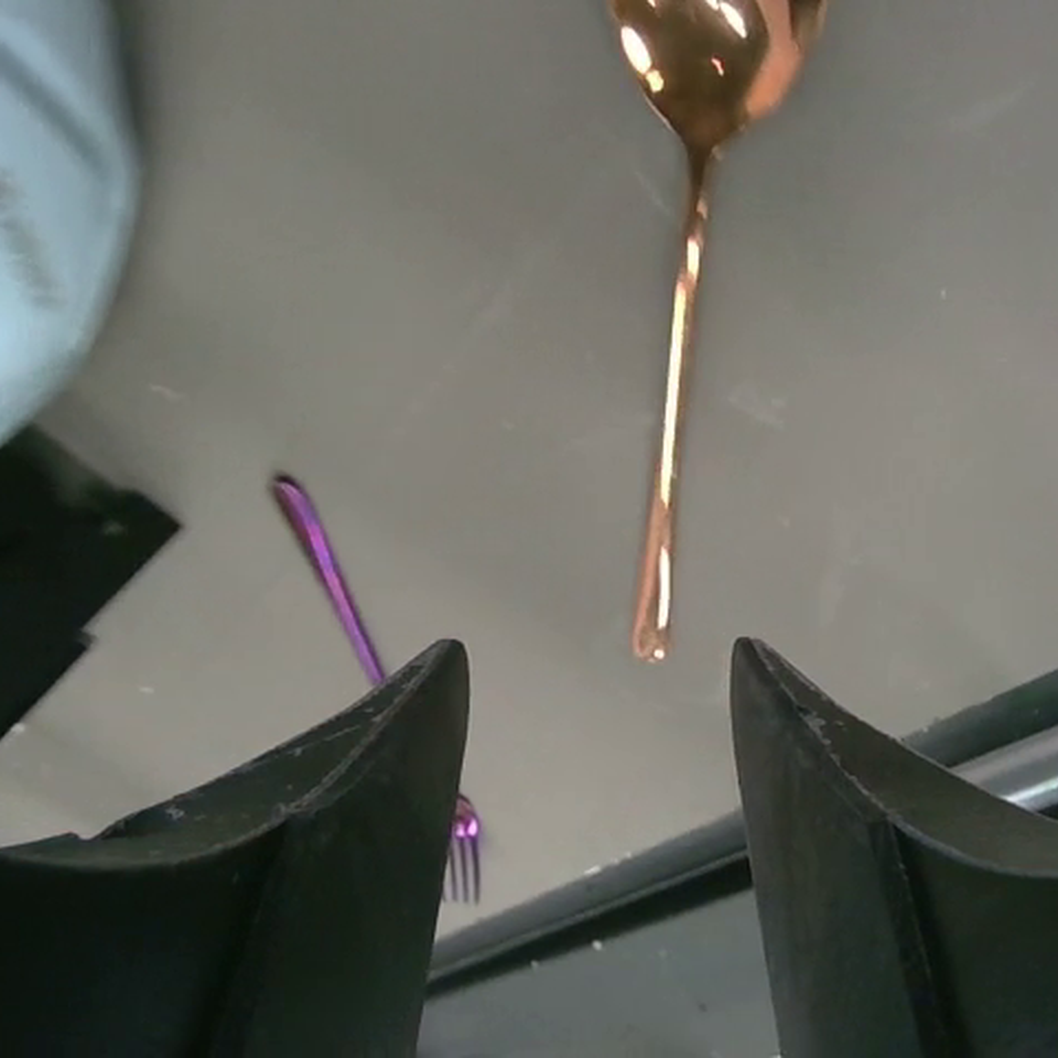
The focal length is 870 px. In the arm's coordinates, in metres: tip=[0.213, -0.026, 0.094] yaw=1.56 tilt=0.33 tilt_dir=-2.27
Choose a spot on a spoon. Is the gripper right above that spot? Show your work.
Spoon: at (715, 65)
Where the gripper would land: (691, 408)
Gap right in the picture ≈ 0.001 m
Gap up in the picture ≈ 0.078 m
Picture right, in the arm's axes = (cos(yaw), sin(yaw)) = (cos(1.56), sin(1.56)) = (0.011, 1.000)
Picture up, in the arm's axes = (-sin(yaw), cos(yaw)) = (-1.000, 0.011)
Move = gap right × picture right + gap up × picture up = 0.001 × (0.011, 1.000) + 0.078 × (-1.000, 0.011) = (-0.078, 0.002) m
Target = tip + move = (0.213, -0.026) + (-0.078, 0.002) = (0.135, -0.024) m
Length of the move = √((-0.078)² + 0.002²) = 0.078 m
Lined up (within 0.02 m)? 0.078 ≥ 0.02, so no
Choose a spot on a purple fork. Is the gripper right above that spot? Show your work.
Purple fork: at (466, 865)
Where the gripper would land: (691, 408)
Gap right in the picture ≈ -0.089 m
Gap up in the picture ≈ -0.260 m
Picture right, in the arm's axes = (cos(yaw), sin(yaw)) = (cos(1.56), sin(1.56)) = (0.011, 1.000)
Picture up, in the arm's axes = (-sin(yaw), cos(yaw)) = (-1.000, 0.011)
Move = gap right × picture right + gap up × picture up = -0.089 × (0.011, 1.000) + (-0.260) × (-1.000, 0.011) = (0.259, -0.092) m
Target = tip + move = (0.213, -0.026) + (0.259, -0.092) = (0.472, -0.118) m
Length of the move = √(0.259² + (-0.092)²) = 0.275 m
Lined up (within 0.02 m)? 0.275 ≥ 0.02, so no
